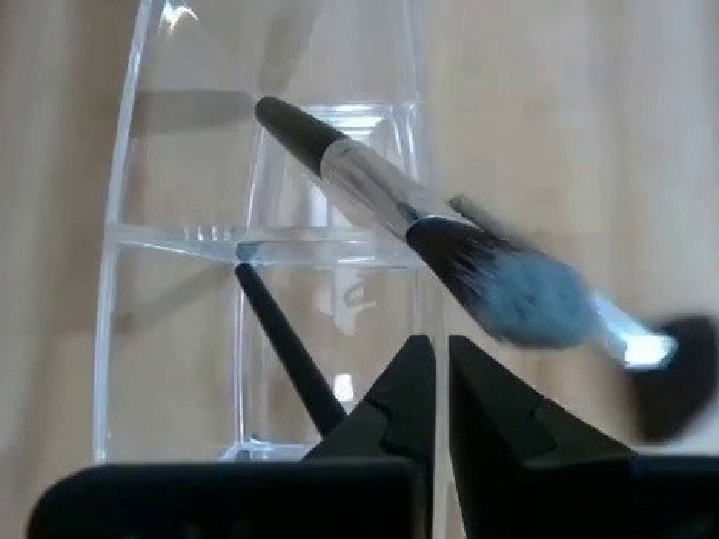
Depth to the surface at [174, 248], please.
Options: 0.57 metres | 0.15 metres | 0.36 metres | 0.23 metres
0.23 metres

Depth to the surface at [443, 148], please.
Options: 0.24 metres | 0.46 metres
0.24 metres

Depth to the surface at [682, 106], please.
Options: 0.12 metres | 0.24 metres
0.24 metres

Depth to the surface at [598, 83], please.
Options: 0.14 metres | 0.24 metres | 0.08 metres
0.24 metres

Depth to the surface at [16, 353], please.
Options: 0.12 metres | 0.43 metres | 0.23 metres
0.23 metres

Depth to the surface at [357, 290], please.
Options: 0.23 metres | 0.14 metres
0.23 metres

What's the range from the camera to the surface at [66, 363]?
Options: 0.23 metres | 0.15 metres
0.23 metres

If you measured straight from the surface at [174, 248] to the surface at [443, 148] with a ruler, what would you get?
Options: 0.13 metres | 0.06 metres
0.13 metres

